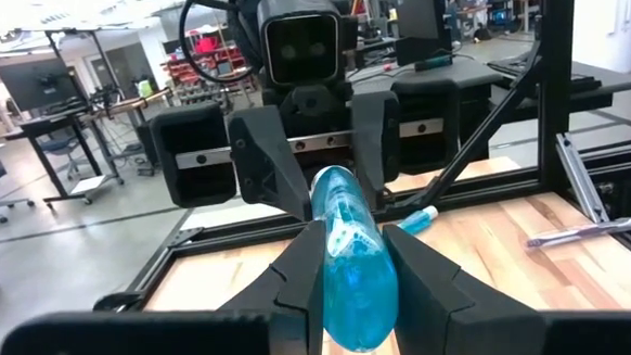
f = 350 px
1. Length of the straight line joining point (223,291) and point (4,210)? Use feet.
Somewhere around 16.2 feet.
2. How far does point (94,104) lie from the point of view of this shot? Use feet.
12.8 feet, roughly.
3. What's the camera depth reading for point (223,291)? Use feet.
Close to 1.9 feet.
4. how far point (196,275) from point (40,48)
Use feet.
It's about 16.3 feet.
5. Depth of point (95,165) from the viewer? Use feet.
The camera is 13.1 feet from point (95,165).
